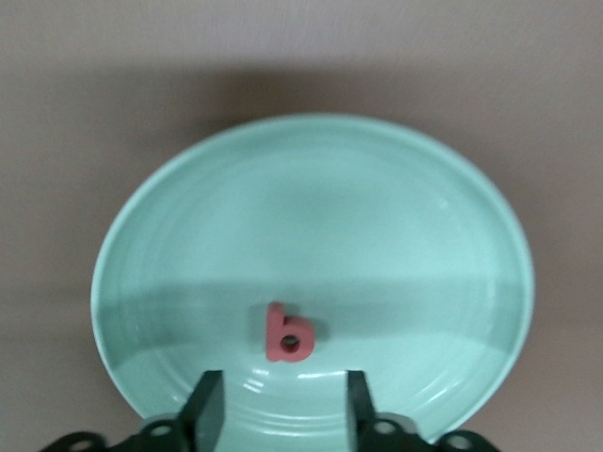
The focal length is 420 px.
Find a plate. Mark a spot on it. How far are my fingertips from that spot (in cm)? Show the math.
Where the fingertips would meet: at (283, 392), depth ≈ 16.4 cm
Plate: at (350, 220), depth ≈ 18.8 cm
Ahead = object depth - fingertip depth = 18.8 - 16.4 = 2.4 cm
Right of the fingertips ≈ 2.9 cm
Down from the fingertips ≈ -6.9 cm
Straight-line distance = √(ahead² + right² + down²) = √(2.4² + 2.9² + (-6.9)²) = 7.9 cm
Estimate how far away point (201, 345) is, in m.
0.213
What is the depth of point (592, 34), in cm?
16.5
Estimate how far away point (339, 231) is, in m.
0.191
